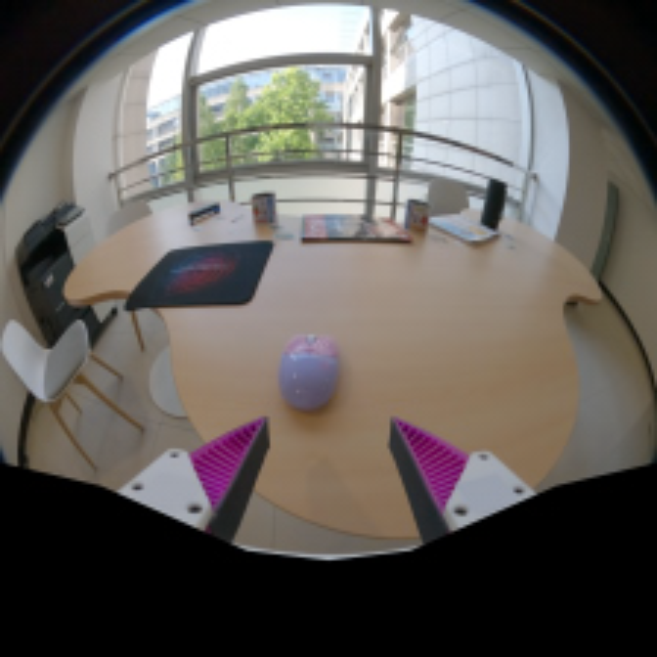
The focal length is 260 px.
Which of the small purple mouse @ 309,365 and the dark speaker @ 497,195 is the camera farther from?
dark speaker
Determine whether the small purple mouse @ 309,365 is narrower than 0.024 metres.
no
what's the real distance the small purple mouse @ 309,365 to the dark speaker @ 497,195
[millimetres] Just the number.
953
